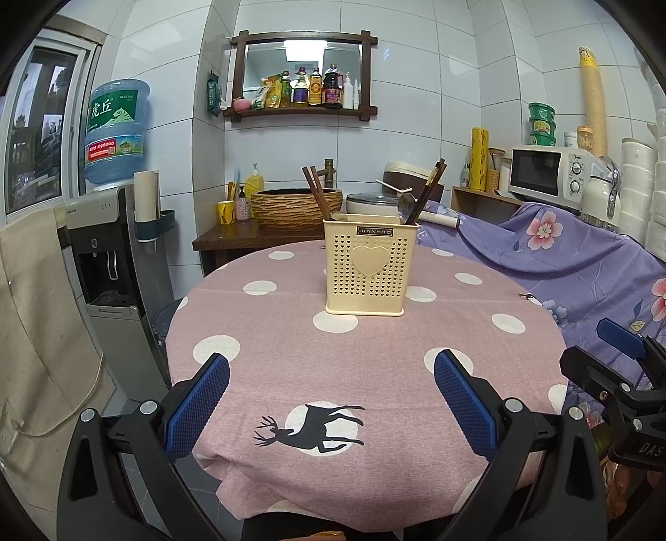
<question>depth from camera for the cream utensil holder @ (369, 250)
A) 379 millimeters B) 187 millimeters</question>
<answer>A) 379 millimeters</answer>
<question>Where along the depth axis is the microwave, counting from the camera?
A) 814 millimeters B) 1580 millimeters</question>
<answer>A) 814 millimeters</answer>
<question>Estimate the camera's range to the wicker basket @ (278, 209).
A) 564 millimeters B) 897 millimeters</question>
<answer>B) 897 millimeters</answer>
<question>width of the cream utensil holder @ (369, 250)?
A) 284 millimeters B) 193 millimeters C) 130 millimeters</question>
<answer>C) 130 millimeters</answer>
